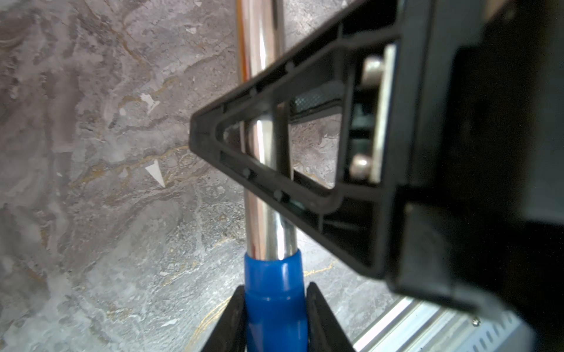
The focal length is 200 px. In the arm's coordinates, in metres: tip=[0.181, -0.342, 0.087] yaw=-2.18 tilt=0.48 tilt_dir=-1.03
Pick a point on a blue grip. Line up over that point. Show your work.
Blue grip: at (275, 296)
Going straight down, the gripper lands at: (276, 291)
Offset right in the picture: about -0.005 m
Offset up in the picture: about 0.011 m (measured parallel to the ground, though from here the point appears below the landing spot)
Picture right, in the arm's axes = (cos(yaw), sin(yaw)) = (cos(-2.18), sin(-2.18)) = (-0.572, -0.820)
Picture up, in the arm's axes = (-sin(yaw), cos(yaw)) = (0.820, -0.572)
Move = offset right * picture right + offset up * picture up = -0.005 * (-0.572, -0.820) + 0.011 * (0.820, -0.572) = (0.012, -0.002) m
Target = tip + move = (0.181, -0.342) + (0.012, -0.002) = (0.193, -0.344) m
Distance to move = sqrt(0.012^2 + (-0.002)^2) = 0.012 m
Lined up before the move (within 0.02 m)? 0.012 < 0.02, so yes
